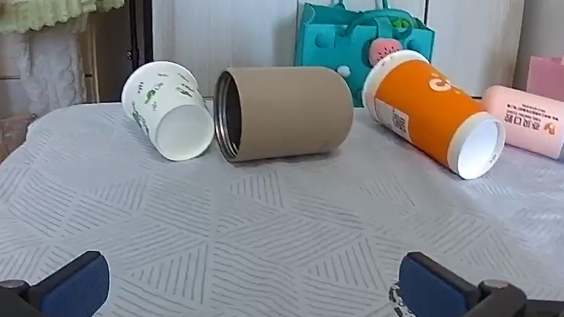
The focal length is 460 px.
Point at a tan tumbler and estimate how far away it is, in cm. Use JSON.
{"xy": [268, 113], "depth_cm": 34.5}
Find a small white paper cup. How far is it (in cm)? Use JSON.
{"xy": [160, 94], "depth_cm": 37.1}
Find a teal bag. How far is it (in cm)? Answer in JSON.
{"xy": [336, 36], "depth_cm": 88.6}
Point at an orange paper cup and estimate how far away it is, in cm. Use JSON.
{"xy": [407, 97], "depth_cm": 40.3}
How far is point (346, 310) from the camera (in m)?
0.220
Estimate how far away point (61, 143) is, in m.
0.389
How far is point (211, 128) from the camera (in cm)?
37.6
